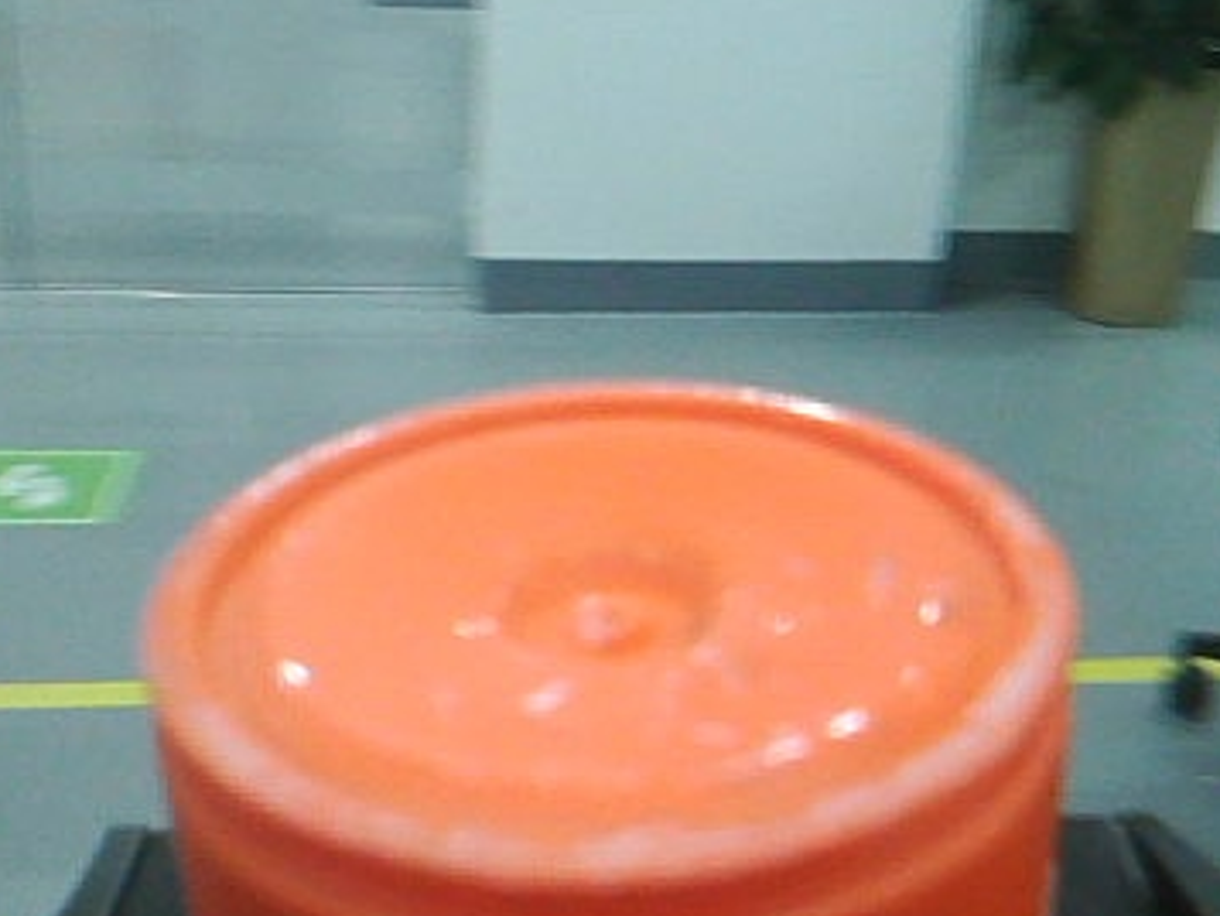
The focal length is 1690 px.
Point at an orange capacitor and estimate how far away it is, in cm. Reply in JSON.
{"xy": [613, 842], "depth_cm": 6.6}
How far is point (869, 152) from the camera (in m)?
3.255
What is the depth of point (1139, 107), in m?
3.119
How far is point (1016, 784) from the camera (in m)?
0.074
